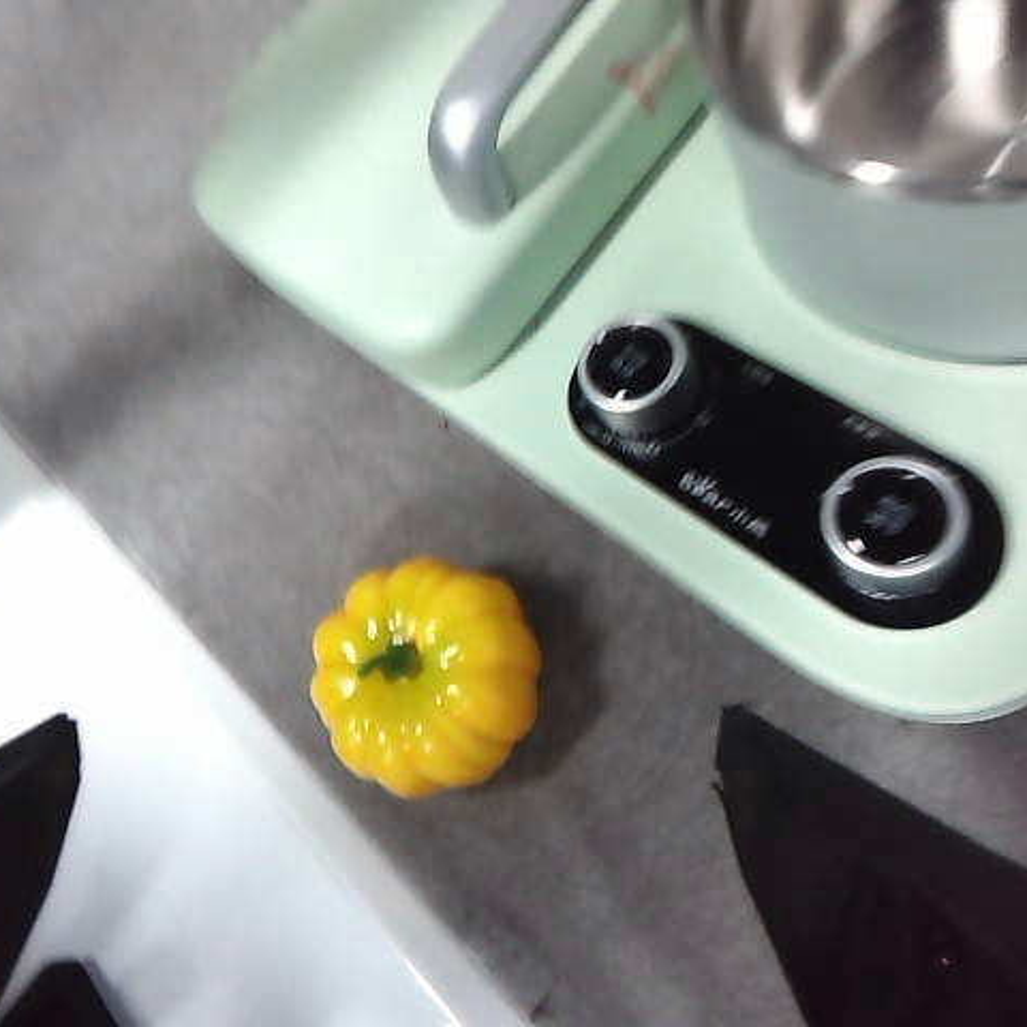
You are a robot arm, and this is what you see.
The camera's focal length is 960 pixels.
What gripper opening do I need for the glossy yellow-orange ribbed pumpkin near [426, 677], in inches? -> approximately 3.1in
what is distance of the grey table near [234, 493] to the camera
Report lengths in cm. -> approximately 45.1cm
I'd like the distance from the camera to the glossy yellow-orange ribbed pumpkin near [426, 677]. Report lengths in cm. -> approximately 31.8cm
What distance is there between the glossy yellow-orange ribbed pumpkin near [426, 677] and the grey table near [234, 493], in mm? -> approximately 171mm
